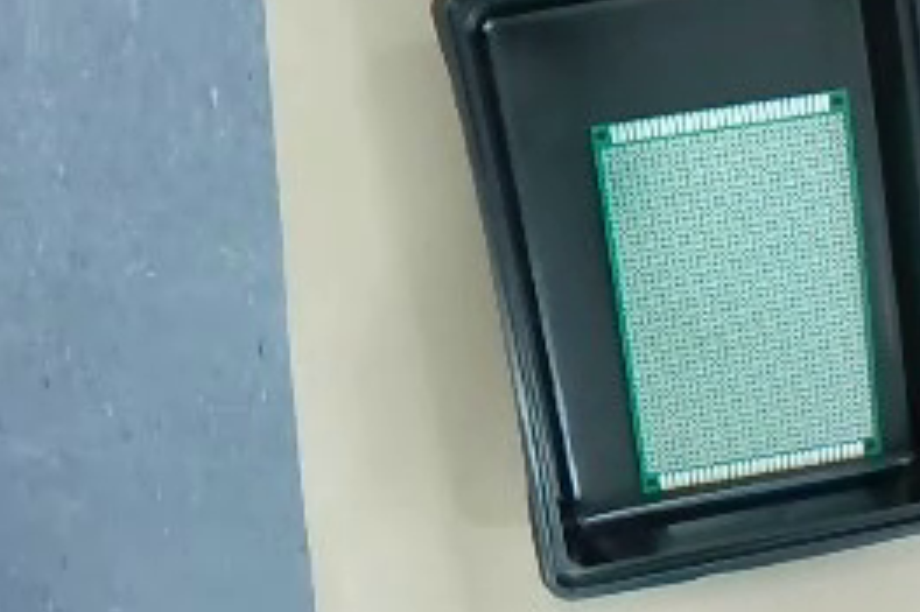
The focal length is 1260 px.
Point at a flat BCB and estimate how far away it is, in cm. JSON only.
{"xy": [750, 292], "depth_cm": 38.6}
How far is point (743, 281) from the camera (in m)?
0.39
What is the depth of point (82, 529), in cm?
139.5
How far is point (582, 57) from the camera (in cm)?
36.5
